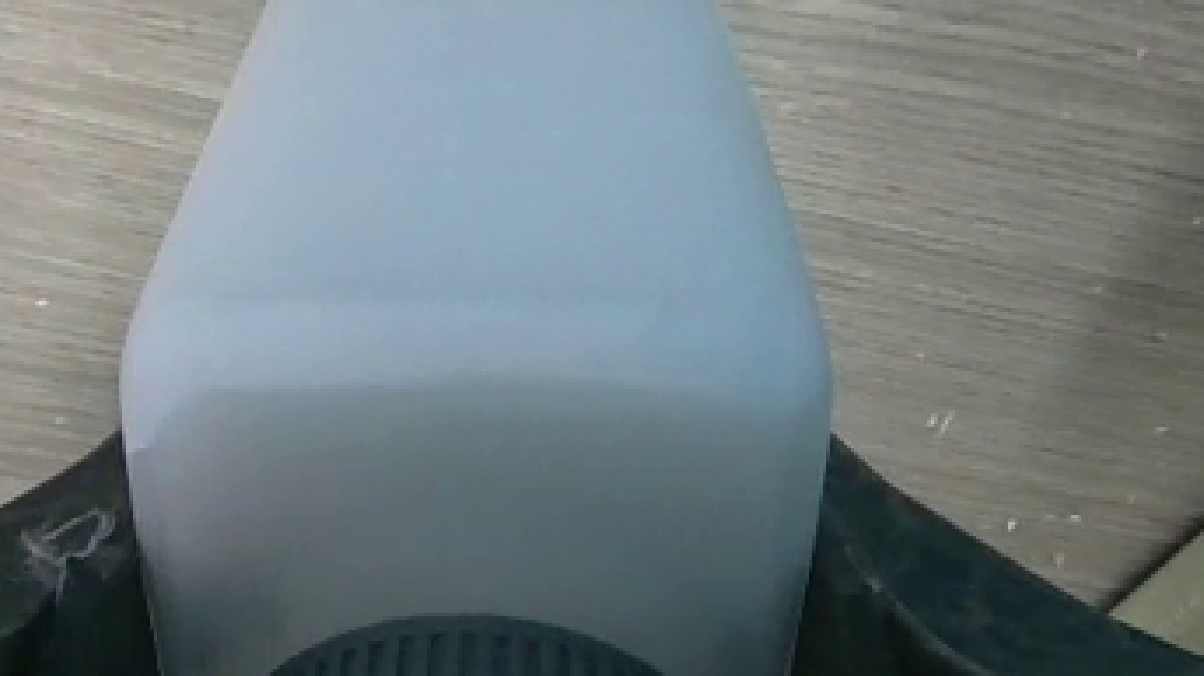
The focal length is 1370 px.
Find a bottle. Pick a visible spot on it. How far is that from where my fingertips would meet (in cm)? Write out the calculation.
Where the fingertips would meet: pixel (473, 396), depth ≈ 14.9 cm
Bottle: pixel (474, 366), depth ≈ 8.3 cm
Ahead = object depth - fingertip depth = 8.3 - 14.9 = -6.6 cm
Right of the fingertips ≈ 0.1 cm
Down from the fingertips ≈ -0.9 cm
Distance = √(ahead² + right² + down²) = √((-6.6)² + 0.1² + (-0.9)²) = 6.7 cm
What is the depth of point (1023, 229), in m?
0.25
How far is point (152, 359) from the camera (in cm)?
8.6
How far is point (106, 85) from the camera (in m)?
0.25
